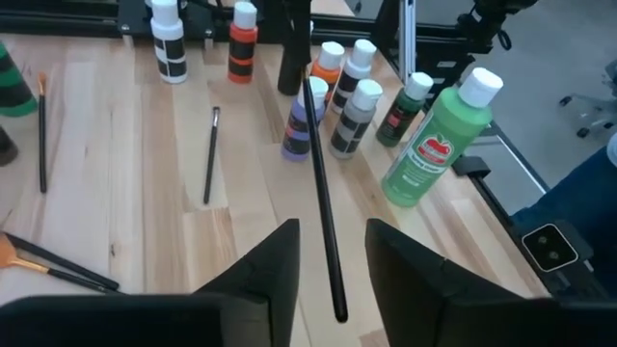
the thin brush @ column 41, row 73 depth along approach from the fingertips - 11.2 in.
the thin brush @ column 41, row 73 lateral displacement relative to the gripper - 12.9 in to the left.
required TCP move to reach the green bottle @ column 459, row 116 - 4.6 in to the right, 0.5 in up, 6.7 in forward.
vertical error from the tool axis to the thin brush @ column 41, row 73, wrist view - 1.8 in up.
